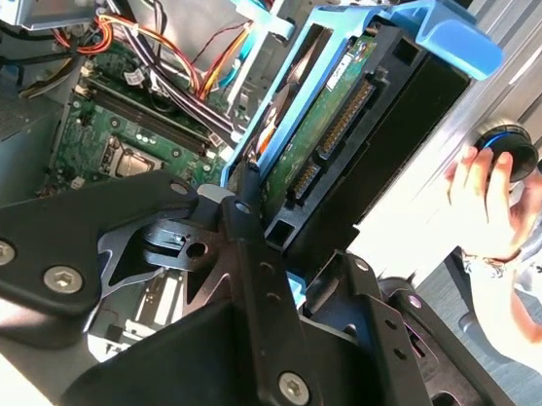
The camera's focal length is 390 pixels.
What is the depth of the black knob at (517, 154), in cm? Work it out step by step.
True size ~ 6.1 cm
Opposite edges: (491, 129), (533, 169)
Size in pixels = sqrt((533 - 491)**2 + (169 - 129)**2) = 58 px
Depth = focal length * true size / size in pixels = 390 * 6.1 / 58 = 41.0 cm
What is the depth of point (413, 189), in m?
0.48
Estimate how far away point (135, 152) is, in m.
0.44
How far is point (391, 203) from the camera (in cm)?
49.5
